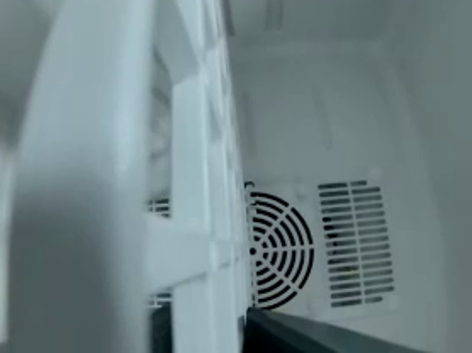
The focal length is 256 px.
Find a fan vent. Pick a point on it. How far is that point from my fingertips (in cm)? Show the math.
Where the fingertips would meet: at (197, 309), depth ≈ 10.7 cm
Fan vent: at (279, 242), depth ≈ 16.1 cm
Ahead = object depth - fingertip depth = 16.1 - 10.7 = 5.4 cm
Right of the fingertips ≈ 5.0 cm
Down from the fingertips ≈ -1.9 cm
Straight-line distance = √(ahead² + right² + down²) = √(5.4² + 5.0² + (-1.9)²) = 7.6 cm
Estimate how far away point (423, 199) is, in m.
0.154
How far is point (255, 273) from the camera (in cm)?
15.9
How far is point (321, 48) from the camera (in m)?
0.193
